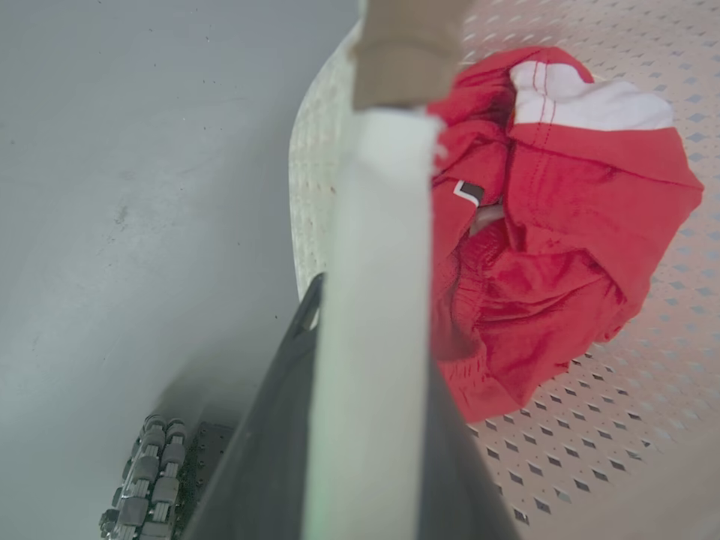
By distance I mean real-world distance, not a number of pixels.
Between pixel <633, 200> and pixel <527, 80>, the distance is 9.1 cm.
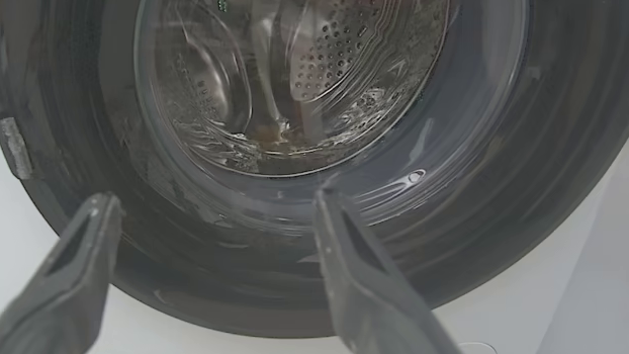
Between pixel <240, 188> and pixel <310, 56>, the distance is 13.3 cm.
